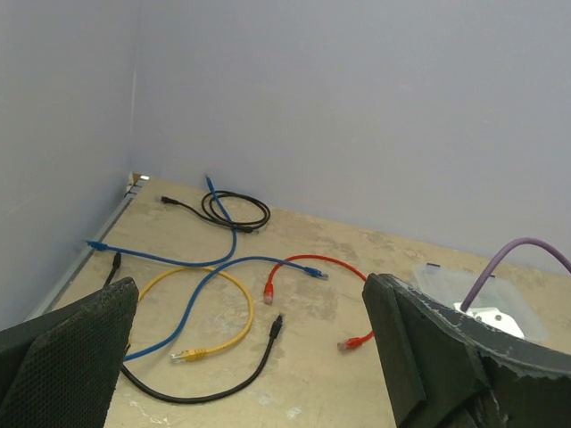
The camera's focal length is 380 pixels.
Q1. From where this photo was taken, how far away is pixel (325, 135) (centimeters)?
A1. 75cm.

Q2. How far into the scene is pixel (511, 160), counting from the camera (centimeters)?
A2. 76cm.

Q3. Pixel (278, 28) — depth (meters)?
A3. 0.65m.

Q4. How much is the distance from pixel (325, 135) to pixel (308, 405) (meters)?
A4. 0.48m.

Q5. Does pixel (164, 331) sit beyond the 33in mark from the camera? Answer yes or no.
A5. No.

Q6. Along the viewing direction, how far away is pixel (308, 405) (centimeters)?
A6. 47cm.

